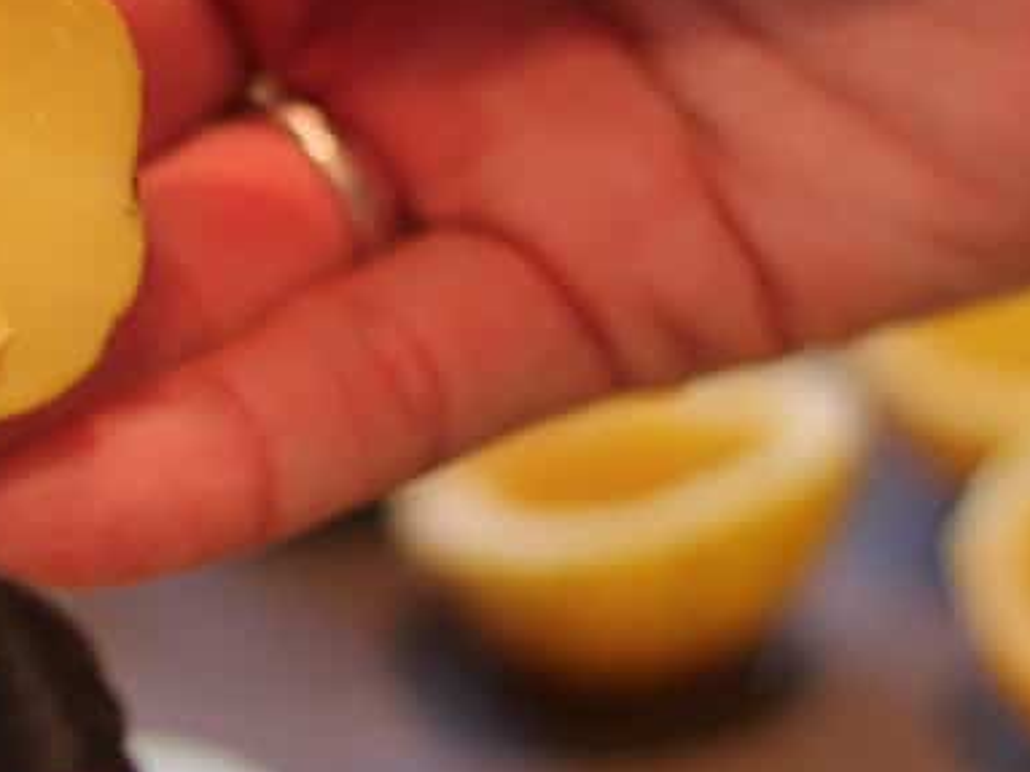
Operator: Give me the range from the camera to the surface at (977, 44). (in mm)
Robot: about 353 mm
Operator: Q: distance between the surface at (789, 211) and the gold wedding ring seen at (329, 160)? (in mm)
Robot: about 37 mm
Operator: distance from camera to the gold wedding ring seen at (329, 160)? (in mm)
Robot: about 360 mm
Operator: What's the depth to the surface at (326, 165)? (in mm)
Robot: about 360 mm
Operator: What distance is the surface at (194, 227) from the camera at? (in mm)
Robot: about 353 mm
Operator: So how far away from us is the surface at (789, 211) in this picture? (in mm)
Robot: about 359 mm
